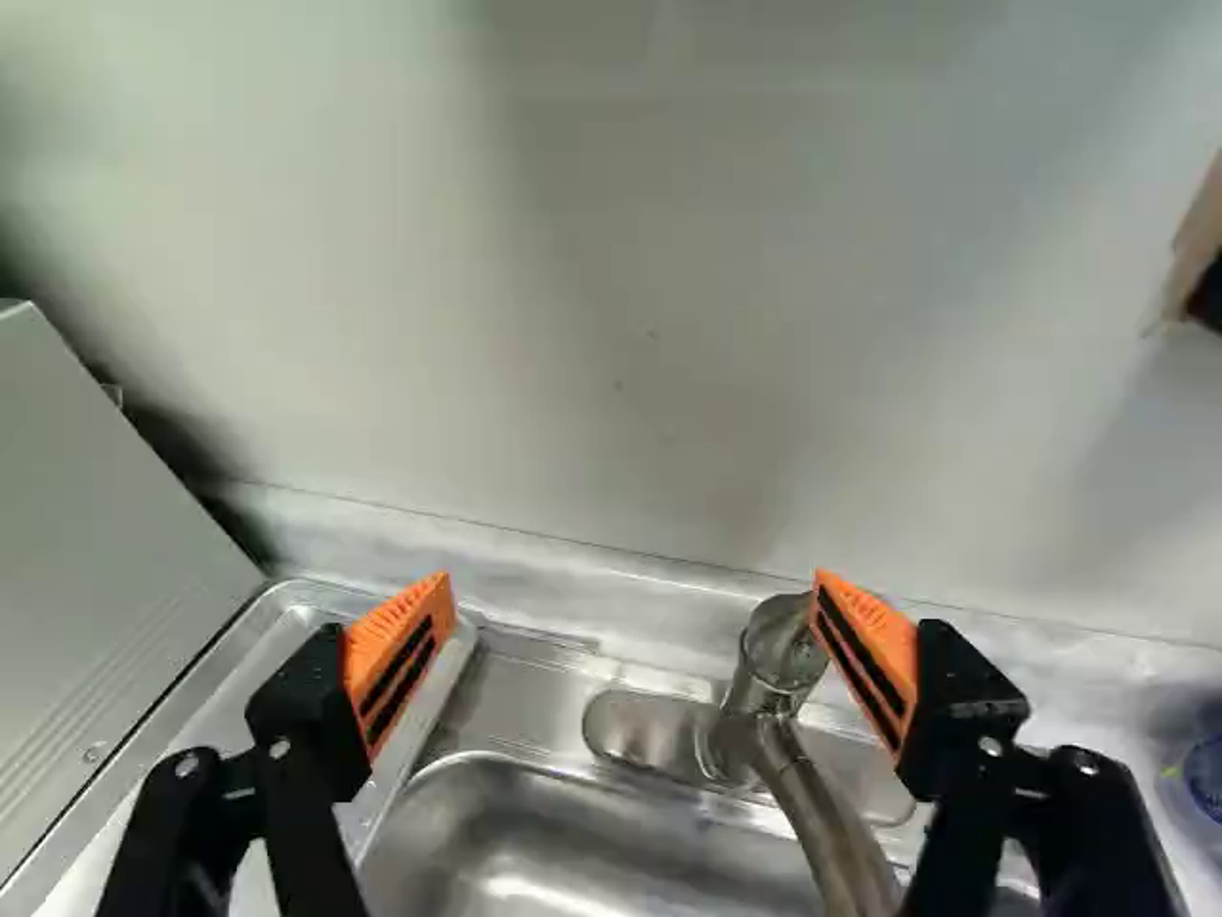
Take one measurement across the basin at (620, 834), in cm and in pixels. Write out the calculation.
Real size ≈ 28.4 cm
Opposite edges: (379, 834), (783, 834)
Apparent size = 783 − 379 = 404 px
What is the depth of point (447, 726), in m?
0.36
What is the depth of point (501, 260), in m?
0.24
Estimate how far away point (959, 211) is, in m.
0.18
